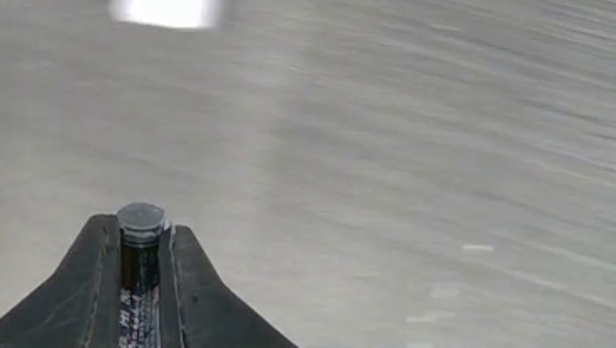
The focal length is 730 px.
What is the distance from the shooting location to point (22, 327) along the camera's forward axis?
84 mm

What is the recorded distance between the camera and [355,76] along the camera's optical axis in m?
0.309

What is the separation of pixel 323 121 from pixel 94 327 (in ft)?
0.759

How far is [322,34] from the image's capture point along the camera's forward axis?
1.008 feet

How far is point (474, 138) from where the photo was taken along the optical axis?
30.8cm

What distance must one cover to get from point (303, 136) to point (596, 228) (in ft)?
0.388

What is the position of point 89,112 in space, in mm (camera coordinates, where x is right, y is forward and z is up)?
(-99, 318, 28)

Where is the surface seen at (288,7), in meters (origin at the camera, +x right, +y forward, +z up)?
(-0.009, 0.307, 0.070)

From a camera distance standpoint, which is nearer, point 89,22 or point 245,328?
point 245,328

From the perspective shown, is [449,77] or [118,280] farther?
[449,77]

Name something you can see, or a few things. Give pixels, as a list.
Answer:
- slim dark battery (141, 275)

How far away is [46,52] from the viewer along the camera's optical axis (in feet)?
1.036

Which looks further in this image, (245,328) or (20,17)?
(20,17)

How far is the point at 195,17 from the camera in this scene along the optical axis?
306mm

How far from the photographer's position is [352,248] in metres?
0.317

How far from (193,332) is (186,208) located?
0.776ft

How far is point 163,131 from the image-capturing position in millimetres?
316

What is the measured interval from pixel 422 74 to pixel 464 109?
0.022 meters
